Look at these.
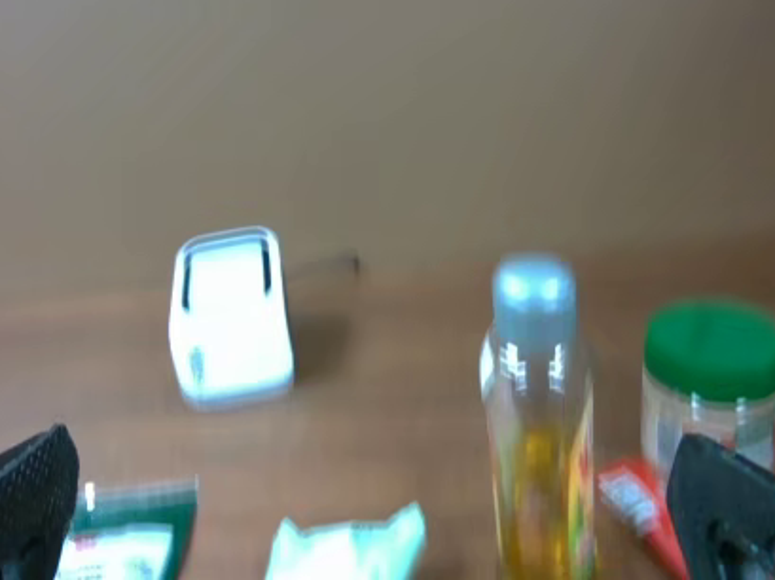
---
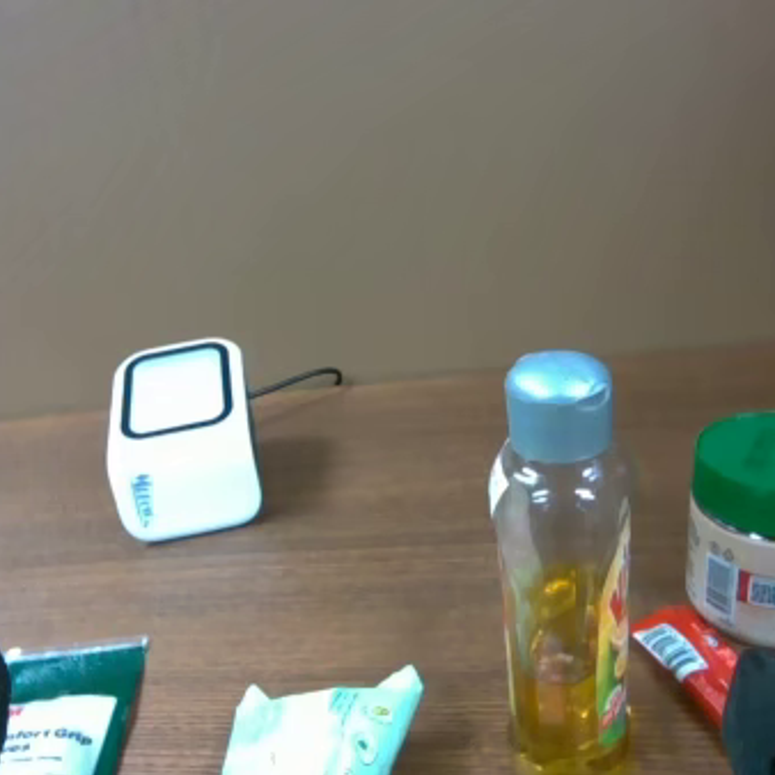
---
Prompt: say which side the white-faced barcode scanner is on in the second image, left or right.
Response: left

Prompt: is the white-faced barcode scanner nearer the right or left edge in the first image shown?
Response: left

